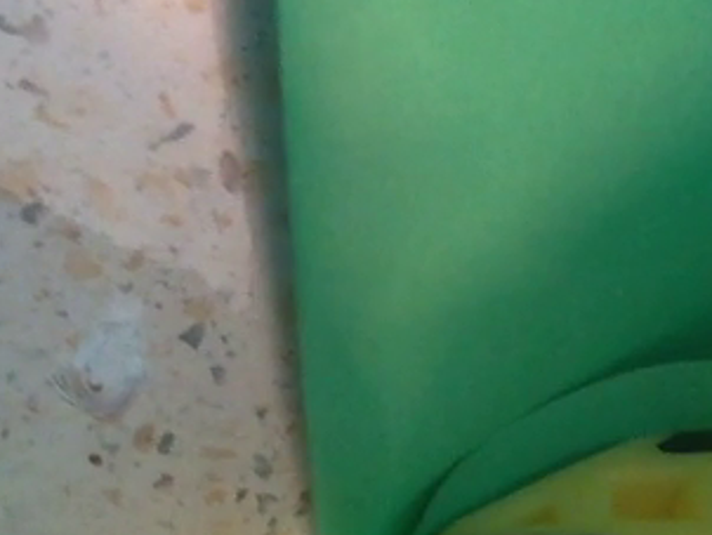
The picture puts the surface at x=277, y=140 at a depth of 8.2cm.
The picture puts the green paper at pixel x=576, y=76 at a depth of 9.9cm.
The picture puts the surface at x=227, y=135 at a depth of 7.9cm.
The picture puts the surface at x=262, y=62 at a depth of 7.9cm.
